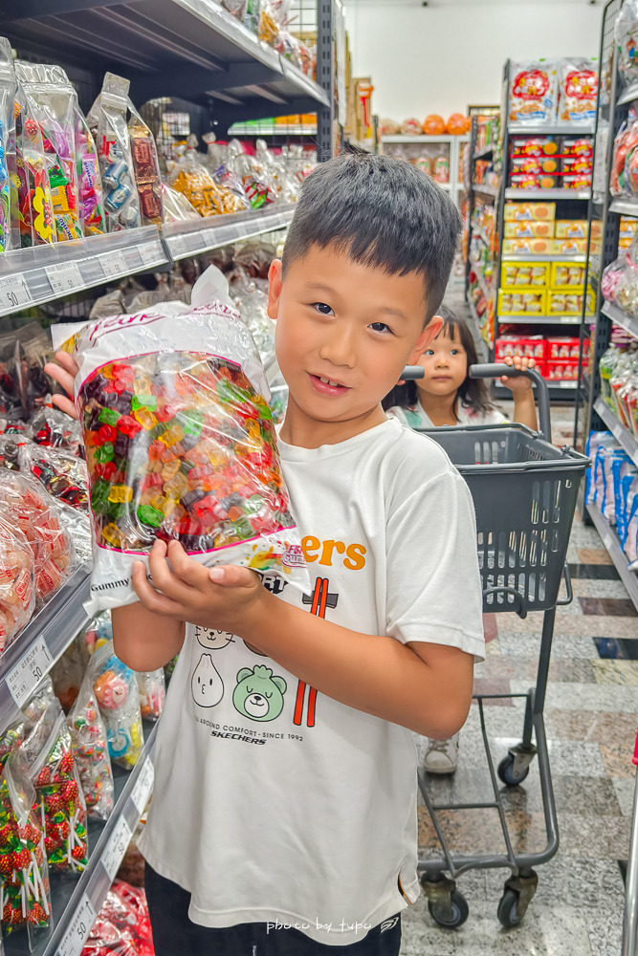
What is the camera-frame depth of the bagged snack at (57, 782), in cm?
130.1
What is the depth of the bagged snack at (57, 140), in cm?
144.4
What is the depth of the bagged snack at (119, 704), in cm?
157.1
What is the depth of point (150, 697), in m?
1.77
